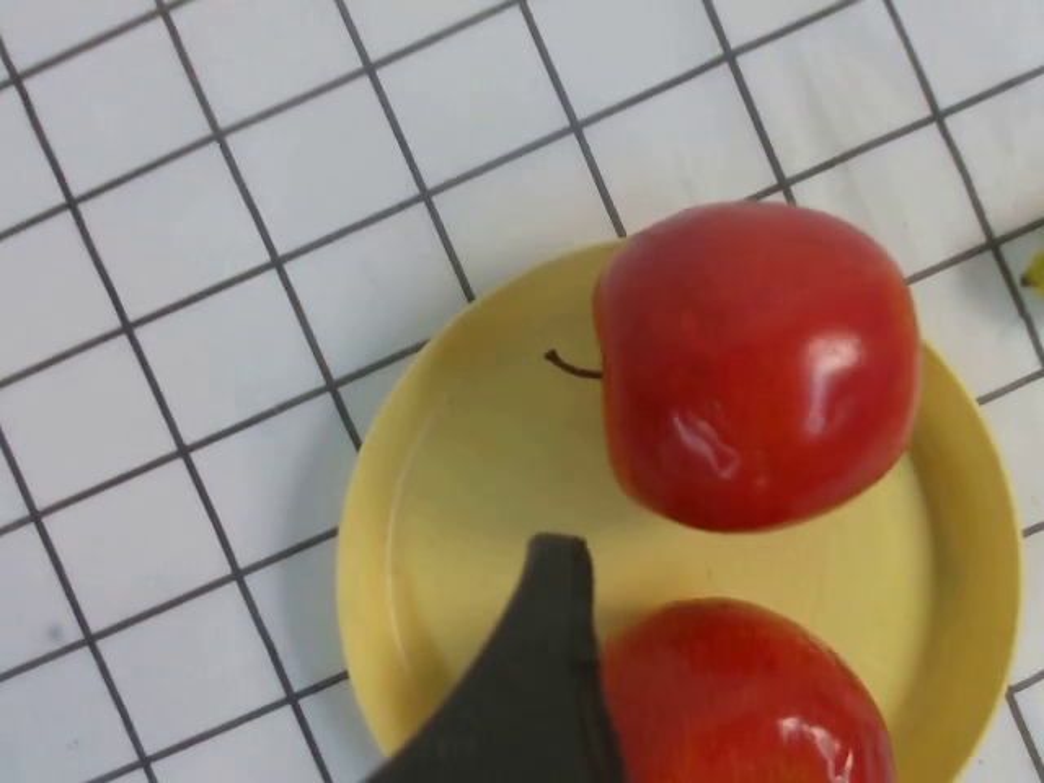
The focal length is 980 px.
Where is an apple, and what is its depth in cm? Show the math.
Position in the image: (756, 325)
Opposite edges: (745, 202), (775, 525)
Span in the image = √((775 - 745)² + (525 - 202)²) = 324 px
Actual span ≈ 7.0 cm
Depth = focal length · actual span / span in the image = 980 · 7.0 / 324 = 21.2 cm
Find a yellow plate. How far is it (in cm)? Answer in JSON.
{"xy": [483, 452], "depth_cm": 28.3}
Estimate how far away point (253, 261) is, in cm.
28.8
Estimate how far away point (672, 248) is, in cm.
20.7
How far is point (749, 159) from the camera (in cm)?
28.1
